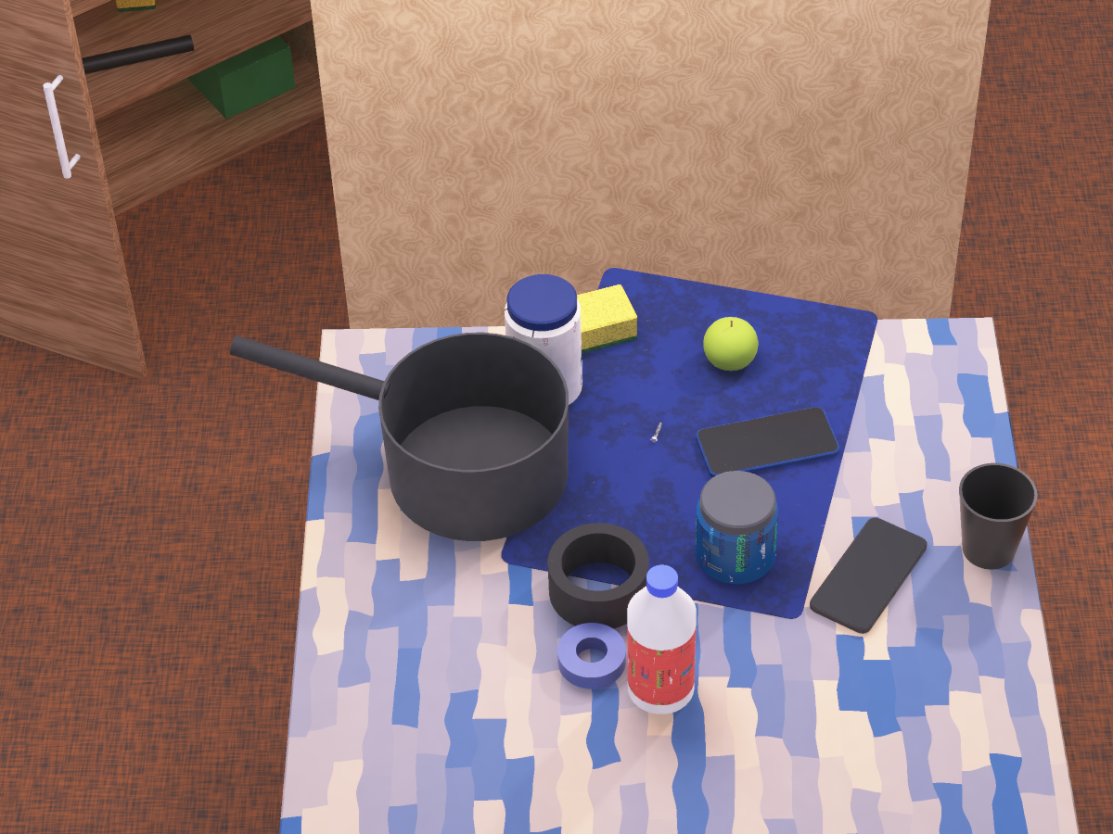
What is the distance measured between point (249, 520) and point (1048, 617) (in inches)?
43.31

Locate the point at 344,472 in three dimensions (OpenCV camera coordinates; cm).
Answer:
(-23.0, 6.0, 273.4)

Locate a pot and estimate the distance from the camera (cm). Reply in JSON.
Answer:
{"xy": [461, 428], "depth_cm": 276.6}

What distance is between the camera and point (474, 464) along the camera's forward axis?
2.730 m

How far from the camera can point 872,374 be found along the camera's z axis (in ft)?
9.229

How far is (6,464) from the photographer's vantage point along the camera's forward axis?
11.769ft

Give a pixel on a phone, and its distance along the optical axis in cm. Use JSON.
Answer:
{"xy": [768, 442], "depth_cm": 273.6}

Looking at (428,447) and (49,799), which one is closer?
(428,447)

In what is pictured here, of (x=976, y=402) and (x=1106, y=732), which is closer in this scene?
(x=976, y=402)

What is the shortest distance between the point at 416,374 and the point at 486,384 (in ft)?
0.286

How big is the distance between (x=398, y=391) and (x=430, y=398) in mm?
64

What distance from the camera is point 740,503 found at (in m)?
2.566

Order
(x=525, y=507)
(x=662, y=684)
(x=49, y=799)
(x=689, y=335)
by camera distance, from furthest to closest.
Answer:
(x=49, y=799) → (x=689, y=335) → (x=525, y=507) → (x=662, y=684)

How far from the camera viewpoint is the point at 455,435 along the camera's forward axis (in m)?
2.760

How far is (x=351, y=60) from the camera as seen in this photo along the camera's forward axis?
9.771ft

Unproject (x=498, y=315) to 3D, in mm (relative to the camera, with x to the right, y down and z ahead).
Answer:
(-76, -133, 3296)

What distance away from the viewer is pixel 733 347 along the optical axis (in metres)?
2.780

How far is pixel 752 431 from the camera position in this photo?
2747 mm
